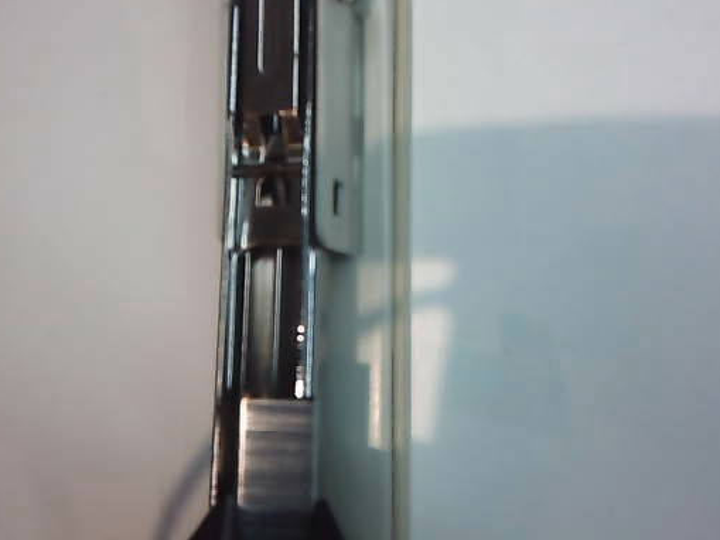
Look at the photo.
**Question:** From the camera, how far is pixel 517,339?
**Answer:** Approximately 12.4 centimeters.

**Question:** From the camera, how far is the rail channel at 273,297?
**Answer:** Approximately 10.5 centimeters.

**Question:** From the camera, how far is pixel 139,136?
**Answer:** Approximately 14.8 centimeters.

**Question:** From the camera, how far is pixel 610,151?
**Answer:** Approximately 12.2 centimeters.

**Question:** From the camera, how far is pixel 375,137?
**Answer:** Approximately 12.7 centimeters.

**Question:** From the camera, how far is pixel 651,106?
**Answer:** Approximately 12.0 centimeters.

